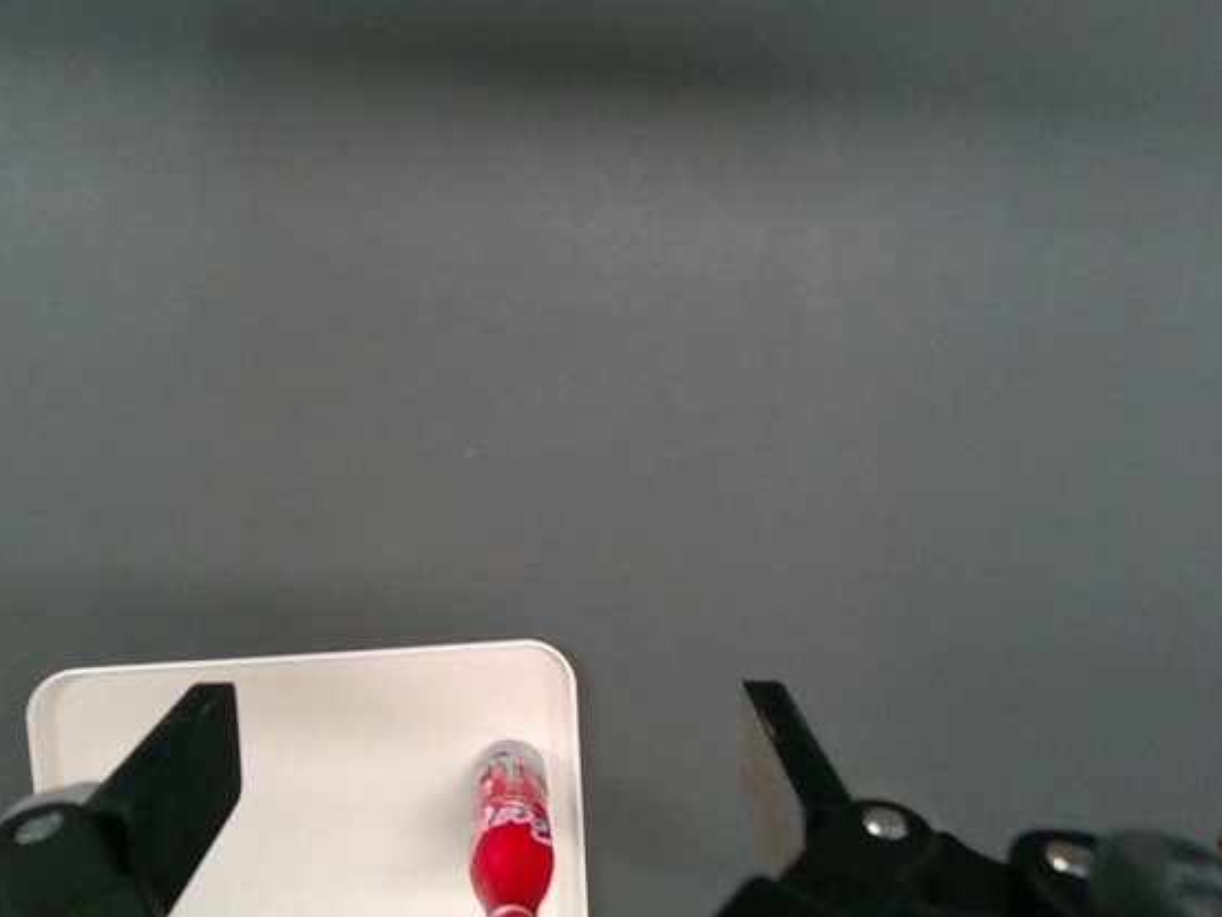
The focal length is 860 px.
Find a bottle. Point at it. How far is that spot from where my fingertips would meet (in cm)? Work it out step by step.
Where the fingertips would meet: pixel (480, 698), depth ≈ 15.5 cm
Bottle: pixel (511, 851), depth ≈ 47.2 cm
Forward = object depth - fingertip depth = 47.2 - 15.5 = 31.7 cm
Right of the fingertips ≈ -0.3 cm
Down from the fingertips ≈ 19.5 cm
Total distance = √(forward² + right² + down²) = √(31.7² + (-0.3)² + 19.5²) = 37.2 cm
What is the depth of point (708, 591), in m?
0.605
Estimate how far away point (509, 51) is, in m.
0.571
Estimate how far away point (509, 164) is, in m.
0.576
